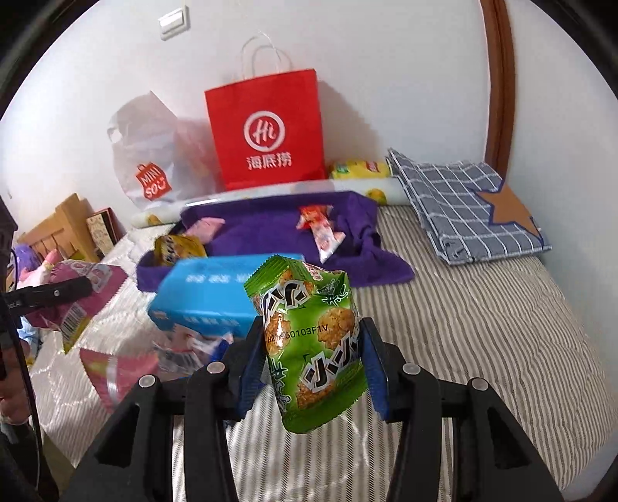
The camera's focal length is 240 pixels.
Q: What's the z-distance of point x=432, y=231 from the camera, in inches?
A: 12.8 in
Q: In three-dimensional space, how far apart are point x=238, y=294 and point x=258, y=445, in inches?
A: 5.1 in
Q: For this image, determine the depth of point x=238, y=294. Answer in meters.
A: 0.196 m
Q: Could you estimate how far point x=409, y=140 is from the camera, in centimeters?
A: 49.7 cm
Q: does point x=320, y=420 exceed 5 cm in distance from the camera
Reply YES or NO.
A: YES
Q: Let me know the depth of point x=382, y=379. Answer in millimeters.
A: 74 mm
